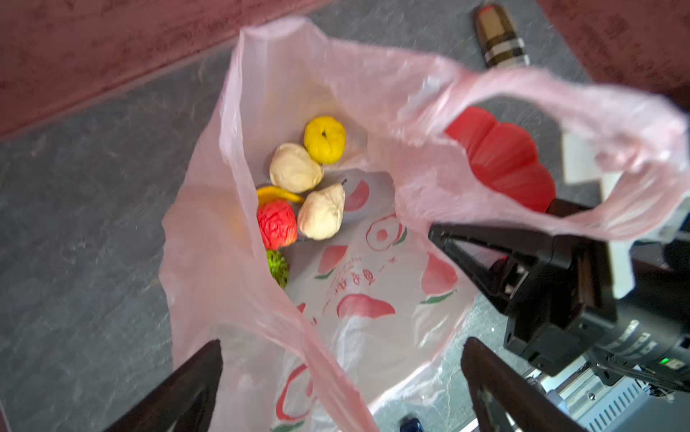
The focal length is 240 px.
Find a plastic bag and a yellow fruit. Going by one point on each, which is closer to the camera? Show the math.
Plastic bag: pixel (396, 95), depth ≈ 11.8 cm
Yellow fruit: pixel (324, 132), depth ≈ 39.5 cm
Depths: 11.8 < 39.5
Answer: plastic bag
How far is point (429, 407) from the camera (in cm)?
37.1
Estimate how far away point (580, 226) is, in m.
0.13
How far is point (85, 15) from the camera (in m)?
0.33
